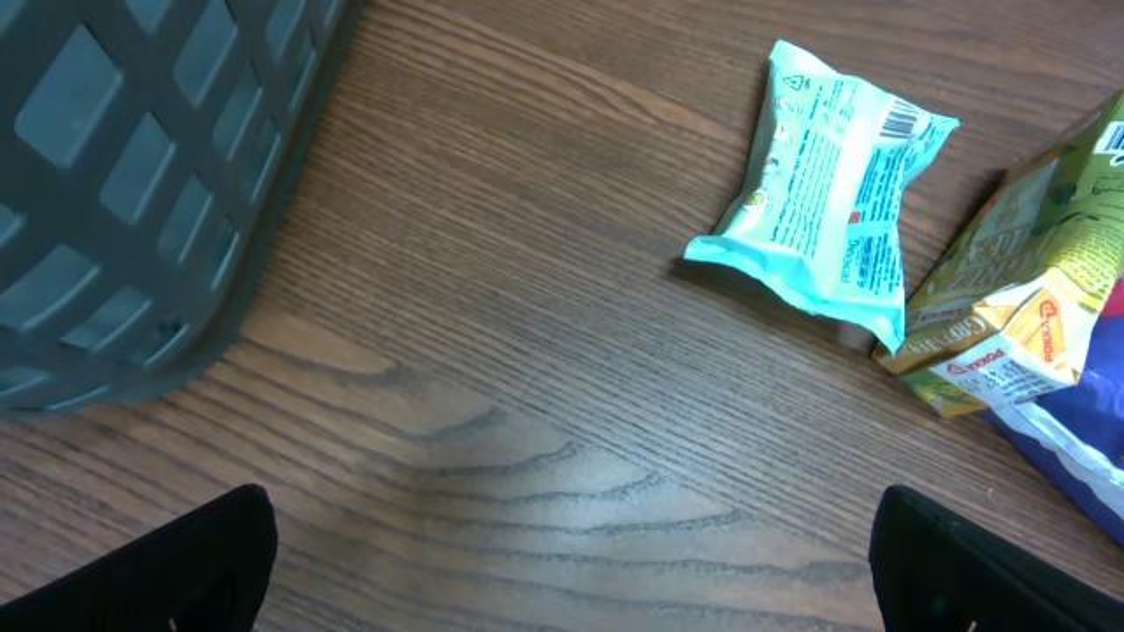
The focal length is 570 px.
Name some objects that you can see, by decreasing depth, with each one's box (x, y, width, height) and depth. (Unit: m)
1. light blue snack packet: [685, 40, 274, 311]; 0.229 m
2. dark blue plastic package: [987, 281, 137, 265]; 0.193 m
3. gray plastic basket: [0, 0, 362, 416]; 0.123 m

